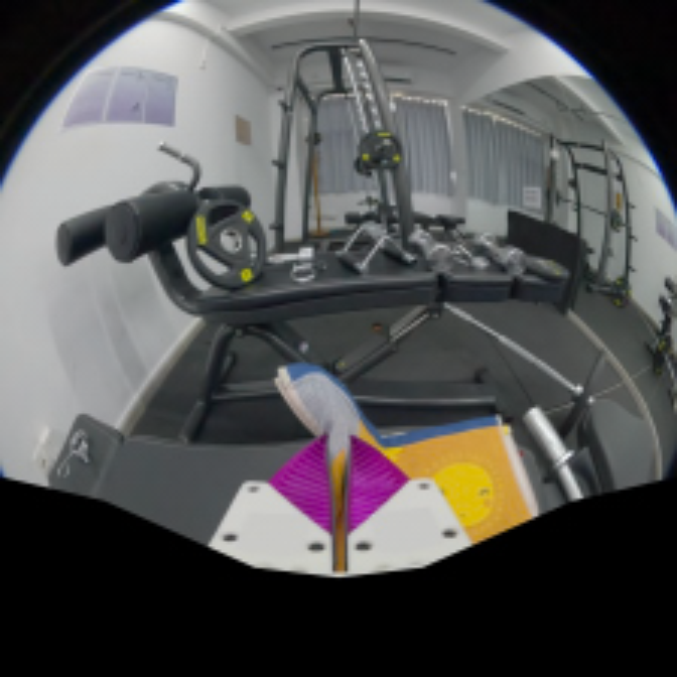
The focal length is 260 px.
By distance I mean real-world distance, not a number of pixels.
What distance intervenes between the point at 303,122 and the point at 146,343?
12.711ft

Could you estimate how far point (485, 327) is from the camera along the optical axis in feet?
3.68

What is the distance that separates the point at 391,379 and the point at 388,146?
1.51 m

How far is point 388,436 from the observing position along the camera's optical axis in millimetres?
321

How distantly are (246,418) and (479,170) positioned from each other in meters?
5.01

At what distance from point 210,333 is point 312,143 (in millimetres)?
2562

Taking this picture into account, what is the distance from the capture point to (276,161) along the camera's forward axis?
1560 millimetres

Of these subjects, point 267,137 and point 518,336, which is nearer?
point 518,336

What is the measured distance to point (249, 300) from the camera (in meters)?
0.62

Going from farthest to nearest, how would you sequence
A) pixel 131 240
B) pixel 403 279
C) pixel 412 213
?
1. pixel 412 213
2. pixel 403 279
3. pixel 131 240

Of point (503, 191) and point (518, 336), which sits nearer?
point (518, 336)

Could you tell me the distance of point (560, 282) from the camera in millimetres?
580

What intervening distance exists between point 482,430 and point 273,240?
10.967 feet

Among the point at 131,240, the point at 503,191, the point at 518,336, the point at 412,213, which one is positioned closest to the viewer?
the point at 131,240

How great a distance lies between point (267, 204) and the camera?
2980mm

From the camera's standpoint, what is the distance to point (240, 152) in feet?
6.63

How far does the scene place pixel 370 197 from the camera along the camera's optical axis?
2947mm

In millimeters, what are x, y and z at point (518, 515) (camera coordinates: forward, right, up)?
(194, 210, -208)

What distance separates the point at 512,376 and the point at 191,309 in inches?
57.20

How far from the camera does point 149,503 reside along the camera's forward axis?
226 mm

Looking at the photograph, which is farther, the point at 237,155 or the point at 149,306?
the point at 237,155

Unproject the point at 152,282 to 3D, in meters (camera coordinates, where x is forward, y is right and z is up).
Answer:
(1.166, -1.026, 0.303)

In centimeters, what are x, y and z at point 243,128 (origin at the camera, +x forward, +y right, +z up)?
(193.5, -99.0, 216.7)
